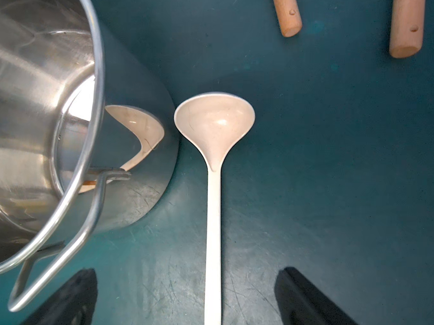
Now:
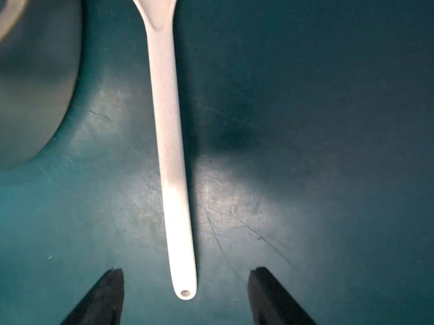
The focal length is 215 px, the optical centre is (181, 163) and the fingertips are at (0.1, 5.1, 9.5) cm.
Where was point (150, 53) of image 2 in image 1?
[208, 181]
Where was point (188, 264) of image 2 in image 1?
[217, 311]
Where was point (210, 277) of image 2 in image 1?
out of view
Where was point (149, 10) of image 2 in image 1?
[210, 162]
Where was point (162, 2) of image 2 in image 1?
[217, 159]
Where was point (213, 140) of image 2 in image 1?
[238, 229]
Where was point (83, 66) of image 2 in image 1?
[171, 180]
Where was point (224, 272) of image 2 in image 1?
[240, 323]
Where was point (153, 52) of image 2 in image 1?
[210, 180]
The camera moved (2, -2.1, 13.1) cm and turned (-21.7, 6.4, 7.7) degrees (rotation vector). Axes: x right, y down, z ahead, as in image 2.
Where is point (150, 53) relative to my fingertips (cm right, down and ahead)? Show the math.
Match in image 1: (208, 181)
Lens distortion: small, but non-square pixels can throw off triangulation
Depth ≈ 13.9 cm
Right of the camera ≈ -2.0 cm
Down from the camera ≈ -6.6 cm
Offset = (right, down, depth) − fingertips = (-2.0, -6.6, 13.9) − (0.1, 5.1, 9.5) = (-2.1, -11.7, 4.4) cm
Between the fingers? no
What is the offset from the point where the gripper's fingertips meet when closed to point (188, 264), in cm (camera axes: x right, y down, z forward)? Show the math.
Match in image 1: (217, 311)
Lens distortion: small, but non-square pixels can throw off triangulation
Depth ≈ 16.7 cm
Right of the camera ≈ 0.6 cm
Down from the camera ≈ 7.4 cm
Offset = (right, down, depth) − fingertips = (0.6, 7.4, 16.7) − (0.1, 5.1, 9.5) = (0.5, 2.3, 7.2) cm
Between the fingers? no
